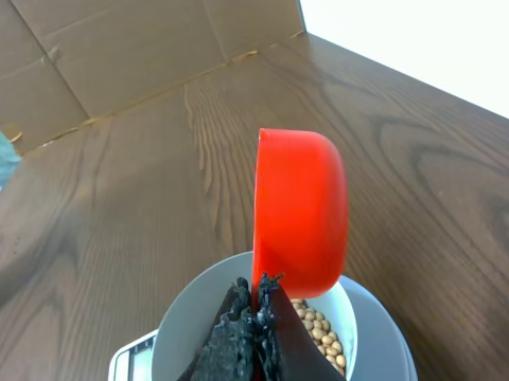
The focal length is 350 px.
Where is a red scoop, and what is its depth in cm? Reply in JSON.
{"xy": [301, 185], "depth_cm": 10.8}
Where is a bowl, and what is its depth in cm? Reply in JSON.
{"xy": [188, 318], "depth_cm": 23.0}
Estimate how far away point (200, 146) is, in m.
0.580
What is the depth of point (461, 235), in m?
0.289
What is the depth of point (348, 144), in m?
0.442
